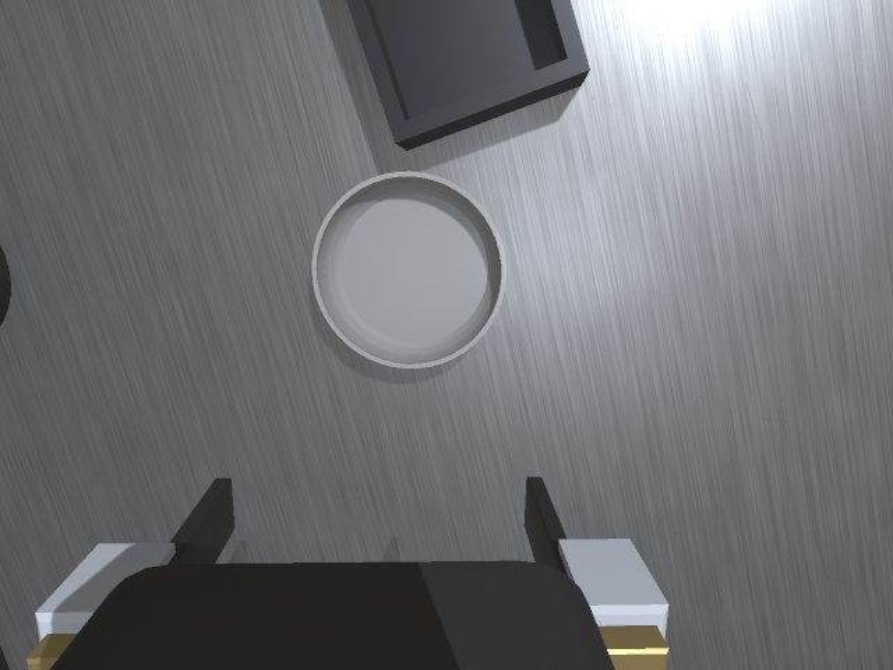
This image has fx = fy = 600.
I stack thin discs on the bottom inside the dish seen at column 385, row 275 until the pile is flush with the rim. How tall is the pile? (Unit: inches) 0.7 inches
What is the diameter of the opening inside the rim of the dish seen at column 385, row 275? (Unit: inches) 3.5 inches
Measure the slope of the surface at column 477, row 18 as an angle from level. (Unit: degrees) 0°
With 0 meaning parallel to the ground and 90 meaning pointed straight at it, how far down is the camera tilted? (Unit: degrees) 78°
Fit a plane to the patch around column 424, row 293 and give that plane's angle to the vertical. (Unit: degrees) 90°
